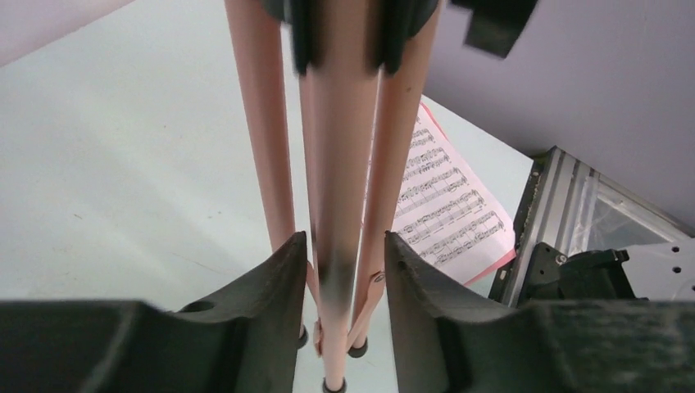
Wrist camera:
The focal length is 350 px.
Between the spot at pixel [187, 178] and the spot at pixel [521, 232], the object deeper in the scene is the spot at pixel [521, 232].
Of the spot at pixel [265, 331] and the spot at pixel [333, 203], the shallower in depth is the spot at pixel [265, 331].
Relative to the camera, the spot at pixel [673, 330] sits at a depth of 3.3 cm.
Between the spot at pixel [521, 232] and the spot at pixel [333, 203], the distance is 49.8 cm.
